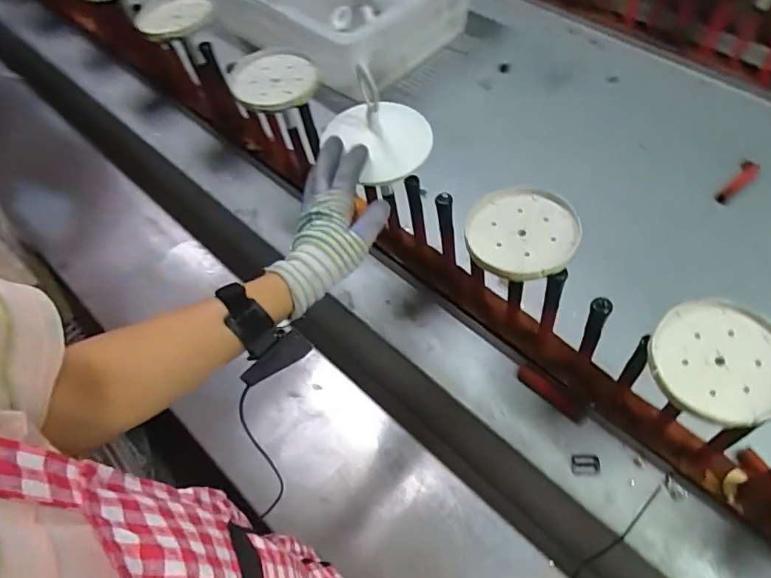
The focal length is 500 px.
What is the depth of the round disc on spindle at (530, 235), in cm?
49.4
